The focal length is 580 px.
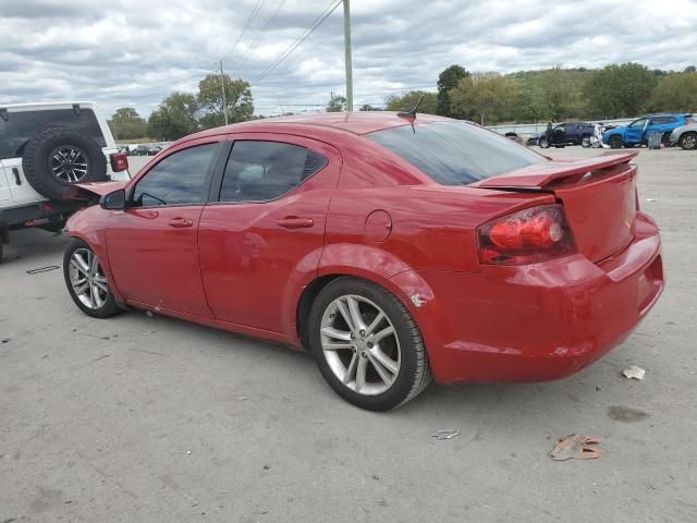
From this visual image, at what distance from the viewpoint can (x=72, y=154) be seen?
7648 millimetres

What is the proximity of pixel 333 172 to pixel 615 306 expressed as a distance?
157 centimetres

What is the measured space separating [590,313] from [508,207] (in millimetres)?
584

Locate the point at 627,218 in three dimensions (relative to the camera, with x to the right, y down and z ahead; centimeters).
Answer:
(148, -23, 309)

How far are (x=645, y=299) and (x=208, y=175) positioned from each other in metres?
2.74

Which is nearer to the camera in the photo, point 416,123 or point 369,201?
point 369,201

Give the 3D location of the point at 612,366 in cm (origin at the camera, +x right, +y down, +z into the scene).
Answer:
(160, 64, 354)

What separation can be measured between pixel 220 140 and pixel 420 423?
2.24m

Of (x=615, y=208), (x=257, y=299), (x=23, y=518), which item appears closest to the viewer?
(x=23, y=518)

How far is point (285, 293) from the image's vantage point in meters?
3.37

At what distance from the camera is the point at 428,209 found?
9.02ft

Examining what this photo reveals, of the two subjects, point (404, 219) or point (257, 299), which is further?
point (257, 299)

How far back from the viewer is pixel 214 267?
12.3 feet

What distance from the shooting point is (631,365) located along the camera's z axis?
353 centimetres

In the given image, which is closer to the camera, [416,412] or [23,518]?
[23,518]

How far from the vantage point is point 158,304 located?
4402mm

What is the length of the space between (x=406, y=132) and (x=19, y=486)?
8.85ft

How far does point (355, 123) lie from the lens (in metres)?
3.54

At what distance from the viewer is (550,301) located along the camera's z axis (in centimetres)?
249

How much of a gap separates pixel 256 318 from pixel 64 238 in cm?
784

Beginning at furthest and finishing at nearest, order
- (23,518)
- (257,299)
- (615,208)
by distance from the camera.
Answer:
1. (257,299)
2. (615,208)
3. (23,518)

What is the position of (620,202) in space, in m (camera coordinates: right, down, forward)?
(1.38, -0.30, 2.98)

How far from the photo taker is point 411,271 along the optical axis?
9.18ft
